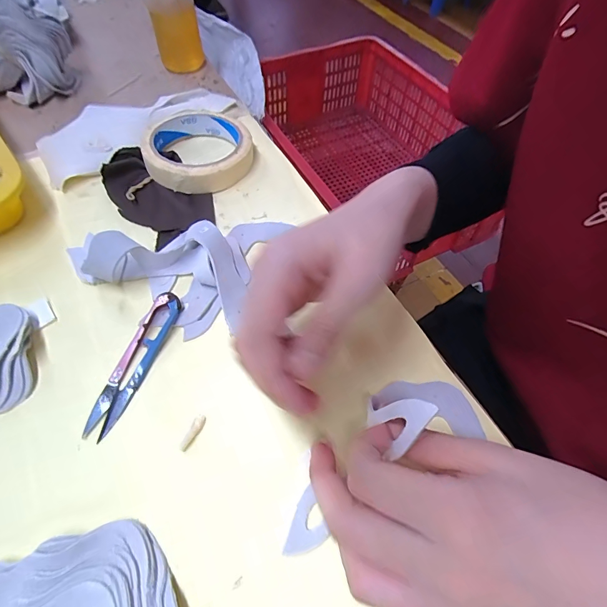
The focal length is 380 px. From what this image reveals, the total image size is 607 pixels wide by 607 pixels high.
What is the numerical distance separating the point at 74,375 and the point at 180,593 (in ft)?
0.469

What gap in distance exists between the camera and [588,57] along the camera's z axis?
19.3 centimetres

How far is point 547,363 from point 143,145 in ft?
1.226

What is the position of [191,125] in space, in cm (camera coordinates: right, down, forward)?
(-11.0, -17.5, 37.8)

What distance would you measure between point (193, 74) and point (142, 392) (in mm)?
396

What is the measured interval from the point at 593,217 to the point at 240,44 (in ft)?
2.266

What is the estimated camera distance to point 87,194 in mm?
341

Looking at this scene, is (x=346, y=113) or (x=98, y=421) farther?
(x=346, y=113)

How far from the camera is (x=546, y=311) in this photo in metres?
0.269

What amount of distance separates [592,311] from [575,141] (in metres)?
0.103

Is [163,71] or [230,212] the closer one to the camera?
[230,212]

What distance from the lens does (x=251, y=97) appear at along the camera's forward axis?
771 mm

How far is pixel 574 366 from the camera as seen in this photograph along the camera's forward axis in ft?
0.841

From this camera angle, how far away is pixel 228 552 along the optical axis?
0.652 ft

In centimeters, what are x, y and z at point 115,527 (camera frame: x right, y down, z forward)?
(-9.7, 11.5, 19.8)

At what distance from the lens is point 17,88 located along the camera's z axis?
0.438 m

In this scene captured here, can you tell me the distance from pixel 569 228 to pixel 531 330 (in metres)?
0.079

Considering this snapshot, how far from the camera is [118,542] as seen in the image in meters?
0.193

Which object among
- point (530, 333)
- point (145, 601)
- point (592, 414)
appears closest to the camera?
point (145, 601)

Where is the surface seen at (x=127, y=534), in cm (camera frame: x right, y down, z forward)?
(-9.0, 11.8, 19.6)

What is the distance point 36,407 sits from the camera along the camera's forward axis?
236mm

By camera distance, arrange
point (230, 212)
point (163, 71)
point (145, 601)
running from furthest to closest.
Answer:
point (163, 71) > point (230, 212) > point (145, 601)

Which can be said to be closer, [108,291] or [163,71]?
[108,291]
